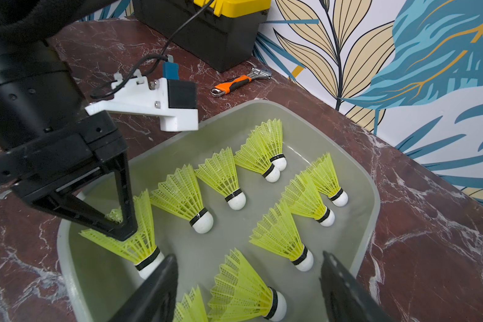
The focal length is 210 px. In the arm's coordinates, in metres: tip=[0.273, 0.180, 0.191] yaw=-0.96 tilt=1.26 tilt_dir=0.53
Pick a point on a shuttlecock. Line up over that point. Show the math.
Shuttlecock: pixel (242, 300)
Where the gripper would land: (210, 318)
Gap right in the picture ≈ 0.026 m
Gap up in the picture ≈ 0.011 m
Picture right, in the arm's axes = (cos(yaw), sin(yaw)) = (cos(-0.96), sin(-0.96)) = (0.574, -0.819)
Picture up, in the arm's axes = (-sin(yaw), cos(yaw)) = (0.819, 0.574)
Move = gap right * picture right + gap up * picture up = 0.026 * (0.574, -0.819) + 0.011 * (0.819, 0.574) = (0.024, -0.015) m
Target = tip + move = (0.273, 0.180) + (0.024, -0.015) = (0.297, 0.165) m
Distance to move = sqrt(0.024^2 + (-0.015)^2) = 0.028 m
Lined up to begin with (within 0.02 m)? 0.028 >= 0.02, so no
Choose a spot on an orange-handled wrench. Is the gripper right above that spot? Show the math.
Orange-handled wrench: pixel (223, 88)
Where the gripper would land: (210, 318)
Gap right in the picture ≈ -0.022 m (measured in the arm's xy plane; from this camera angle, the point appears right of the landing spot)
Gap up in the picture ≈ 0.383 m
Picture right, in the arm's axes = (cos(yaw), sin(yaw)) = (cos(-0.96), sin(-0.96)) = (0.574, -0.819)
Picture up, in the arm's axes = (-sin(yaw), cos(yaw)) = (0.819, 0.574)
Move = gap right * picture right + gap up * picture up = -0.022 * (0.574, -0.819) + 0.383 * (0.819, 0.574) = (0.301, 0.238) m
Target = tip + move = (0.273, 0.180) + (0.301, 0.238) = (0.574, 0.418) m
Distance to move = sqrt(0.301^2 + 0.238^2) = 0.384 m
Lined up (within 0.02 m)? 0.384 >= 0.02, so no
